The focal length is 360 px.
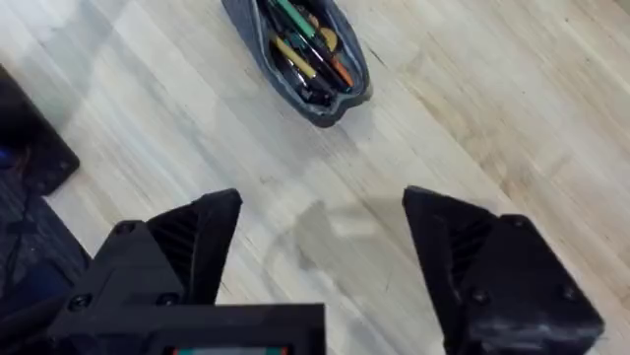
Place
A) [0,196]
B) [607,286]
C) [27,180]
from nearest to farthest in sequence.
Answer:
[607,286]
[27,180]
[0,196]

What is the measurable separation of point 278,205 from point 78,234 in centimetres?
27.0

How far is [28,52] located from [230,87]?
0.288 meters

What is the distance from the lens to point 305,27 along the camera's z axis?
0.408 m

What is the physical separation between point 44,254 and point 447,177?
1626 mm

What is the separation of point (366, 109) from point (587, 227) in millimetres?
291

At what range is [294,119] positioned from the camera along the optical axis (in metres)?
0.453

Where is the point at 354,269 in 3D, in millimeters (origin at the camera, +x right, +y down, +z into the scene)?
(44, 119, 442)

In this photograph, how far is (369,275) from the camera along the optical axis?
440 millimetres

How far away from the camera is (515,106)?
16.91 inches

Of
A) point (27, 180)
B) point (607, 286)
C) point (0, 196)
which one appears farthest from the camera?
point (0, 196)

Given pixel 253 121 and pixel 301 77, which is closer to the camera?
pixel 301 77

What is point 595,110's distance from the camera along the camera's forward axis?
421 mm

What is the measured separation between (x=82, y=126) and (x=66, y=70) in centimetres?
8.0

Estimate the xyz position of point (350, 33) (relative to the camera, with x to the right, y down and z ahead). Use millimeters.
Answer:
(33, -143, 371)

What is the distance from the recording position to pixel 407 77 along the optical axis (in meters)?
0.442

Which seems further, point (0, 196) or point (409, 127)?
point (0, 196)

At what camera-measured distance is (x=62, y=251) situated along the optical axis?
1419 millimetres

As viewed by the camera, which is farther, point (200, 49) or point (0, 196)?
point (0, 196)

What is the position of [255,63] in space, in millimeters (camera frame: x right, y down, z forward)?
(-81, -139, 460)

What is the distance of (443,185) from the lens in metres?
0.435

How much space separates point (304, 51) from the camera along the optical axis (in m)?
0.415

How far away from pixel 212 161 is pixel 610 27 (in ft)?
1.659
